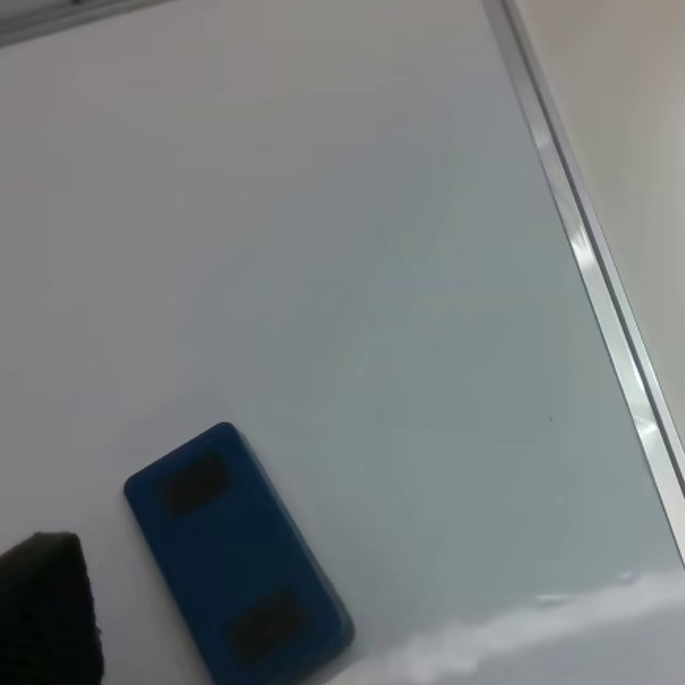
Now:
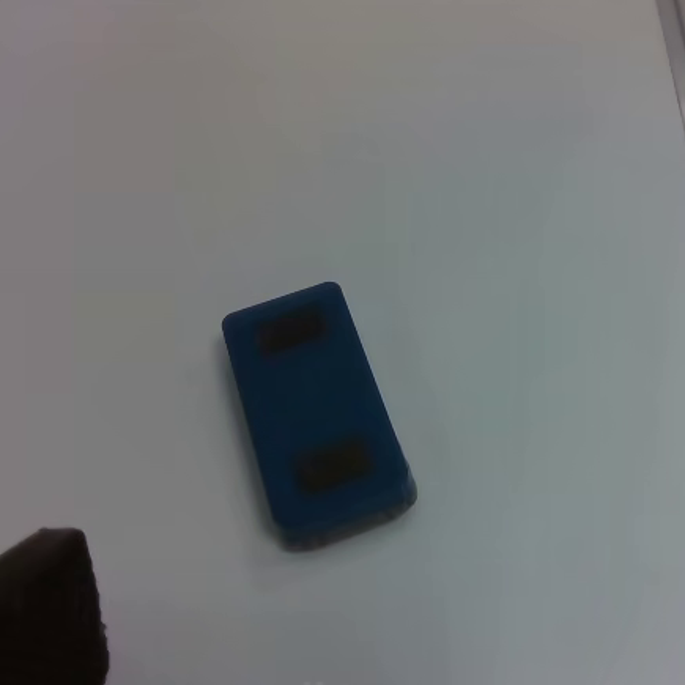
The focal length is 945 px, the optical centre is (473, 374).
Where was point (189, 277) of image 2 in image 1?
[79, 427]
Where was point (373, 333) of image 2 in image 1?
[278, 453]
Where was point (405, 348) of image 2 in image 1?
[313, 464]
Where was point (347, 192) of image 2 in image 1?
[218, 297]
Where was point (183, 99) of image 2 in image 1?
[24, 217]
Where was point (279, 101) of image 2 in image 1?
[125, 201]
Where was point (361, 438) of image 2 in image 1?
[288, 591]
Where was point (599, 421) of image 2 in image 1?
[513, 507]
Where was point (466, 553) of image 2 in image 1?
[413, 675]
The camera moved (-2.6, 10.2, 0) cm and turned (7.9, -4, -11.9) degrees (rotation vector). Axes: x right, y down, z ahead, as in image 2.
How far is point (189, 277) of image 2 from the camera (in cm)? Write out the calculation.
Match in image 1: (79, 427)
Lens distortion: small
Without the rotation = (79, 427) rotated by (-7.9, 4, 11.9) degrees = (134, 480)
Parallax in y = 480 - 277 = 203 px
Pixels from centre = 480 - 374 = 106 px
Depth = (focal length * move down - pixels from centre * move ahead) / parallax = (945 * 10.2 - 106 * 0) / 203 = (9639 - 0) / 203 = 9639 / 203 = 47.5 cm
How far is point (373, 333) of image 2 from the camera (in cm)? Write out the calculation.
Match in image 1: (278, 453)
Lens distortion: small
Without the rotation = (278, 453) rotated by (-7.9, 4, 11.9) degrees = (317, 548)
Parallax in y = 548 - 333 = 215 px
Pixels from centre = 548 - 374 = 174 px
Depth = (focal length * move down - pixels from centre * move ahead) / parallax = (945 * 10.2 - 174 * 0) / 215 = (9639 - 0) / 215 = 9639 / 215 = 44.8 cm
